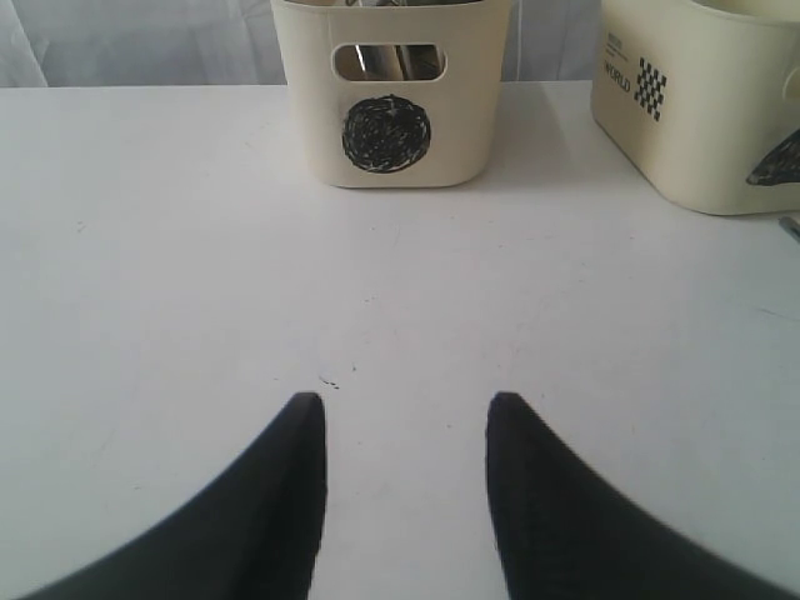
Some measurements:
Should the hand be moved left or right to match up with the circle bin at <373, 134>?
Left.
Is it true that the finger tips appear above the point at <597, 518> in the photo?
Yes.
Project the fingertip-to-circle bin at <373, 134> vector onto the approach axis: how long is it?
365 millimeters.
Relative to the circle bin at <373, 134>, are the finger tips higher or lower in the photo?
Lower.
